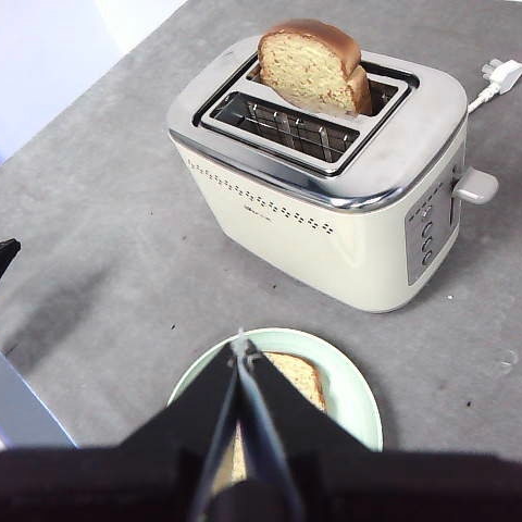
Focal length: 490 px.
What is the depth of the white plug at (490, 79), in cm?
61.6
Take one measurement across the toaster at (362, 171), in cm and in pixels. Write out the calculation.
True size ≈ 29.2 cm
Endpoints: (206, 67), (457, 234)
Apparent size = √((457 - 206)² + (234 - 67)²) = 301 px
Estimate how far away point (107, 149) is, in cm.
77.7
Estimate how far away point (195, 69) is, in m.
0.834
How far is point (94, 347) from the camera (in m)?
0.567
